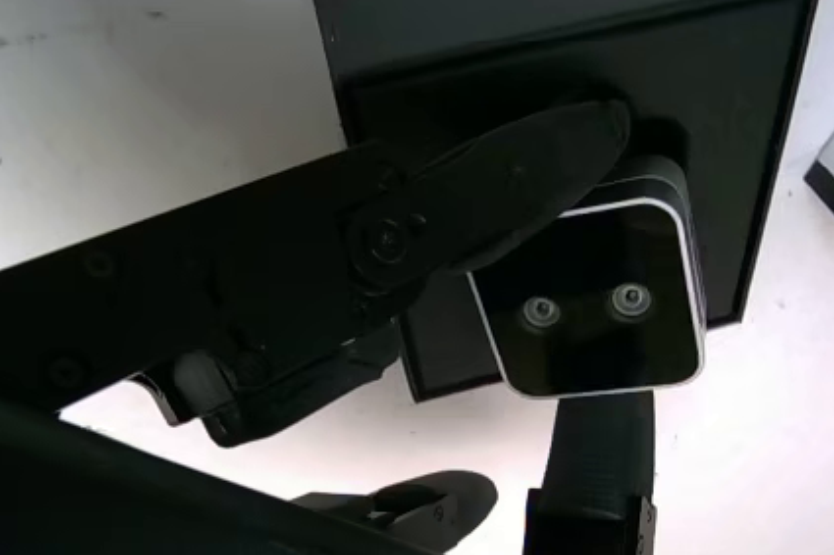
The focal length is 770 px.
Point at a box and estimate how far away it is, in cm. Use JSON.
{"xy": [677, 14], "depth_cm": 13.2}
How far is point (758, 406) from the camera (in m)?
0.32
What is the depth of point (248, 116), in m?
0.17
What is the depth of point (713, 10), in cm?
13.2
